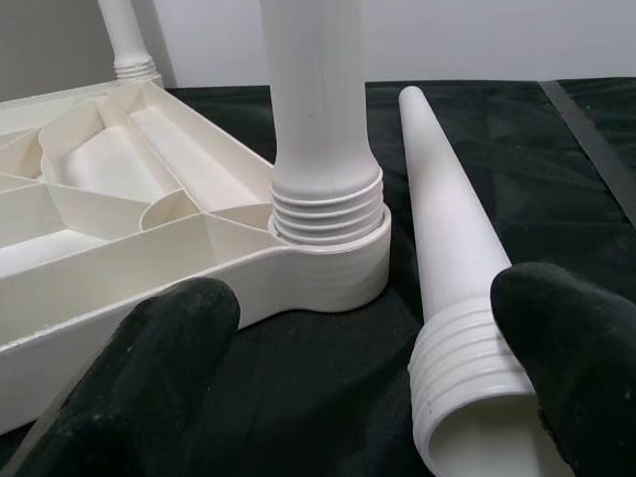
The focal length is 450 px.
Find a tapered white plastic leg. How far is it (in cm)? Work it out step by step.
Position in the image: (327, 180)
Opposite edges: (275, 116), (364, 111)
Size in the image = √((364 − 275)² + (116 − 111)²) = 89 px
Physical size ≈ 3.3 cm
Depth = focal length × physical size ÷ size in the image = 450 × 3.3 ÷ 89 = 16.7 cm
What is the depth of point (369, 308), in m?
0.19
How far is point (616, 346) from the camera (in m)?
0.06
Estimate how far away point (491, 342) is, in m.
0.10
